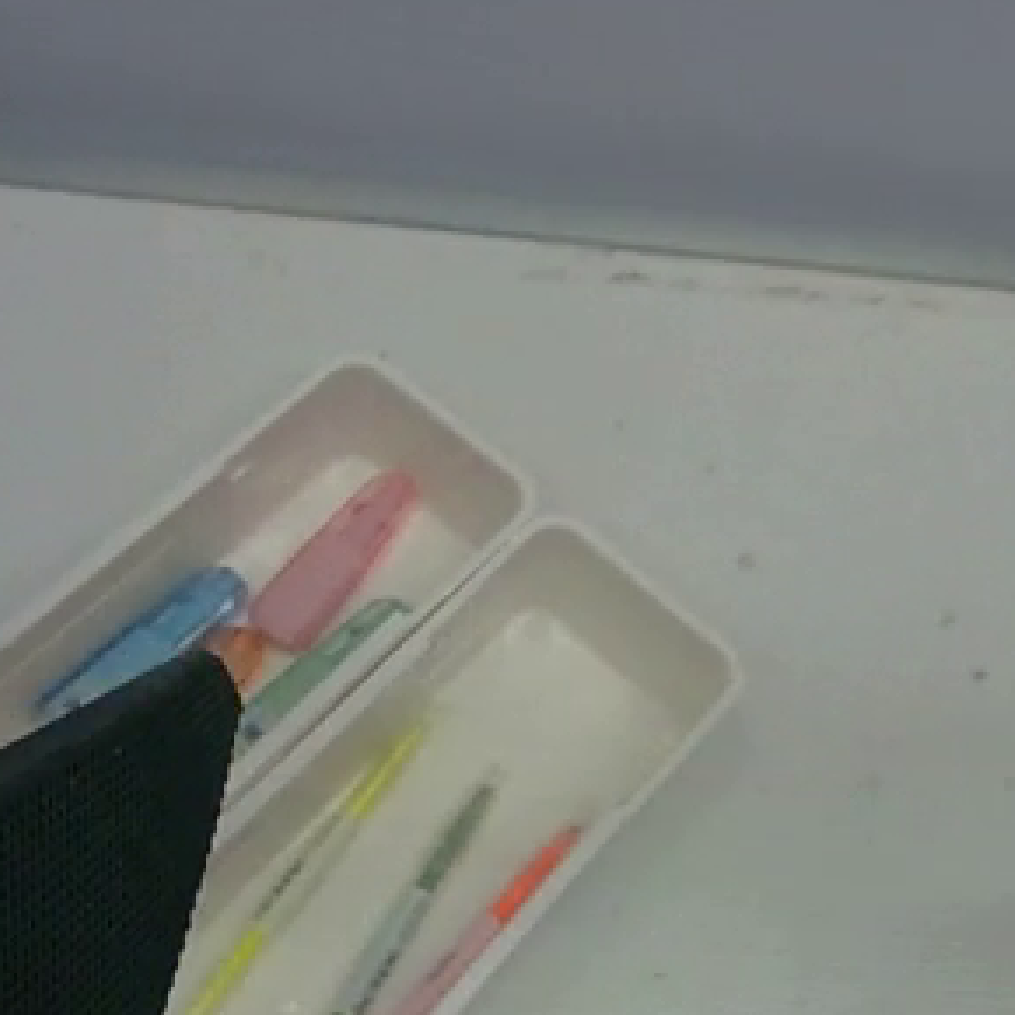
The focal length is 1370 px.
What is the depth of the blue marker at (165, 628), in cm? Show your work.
Actual size ≈ 8.5 cm
Endpoints: (42, 715), (240, 576)
Apparent size = √((240 − 42)² + (715 − 576)²) = 242 px
Depth = focal length × actual size / apparent size = 1370 × 8.5 / 242 = 48.1 cm
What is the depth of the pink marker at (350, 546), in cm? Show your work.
Actual size ≈ 7.9 cm
Endpoints: (271, 636), (408, 481)
Apparent size = √((408 − 271)² + (636 − 481)²) = 207 px
Depth = focal length × actual size / apparent size = 1370 × 7.9 / 207 = 52.3 cm
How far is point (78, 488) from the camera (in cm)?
54.0
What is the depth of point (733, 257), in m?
0.676
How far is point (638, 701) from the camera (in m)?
0.537
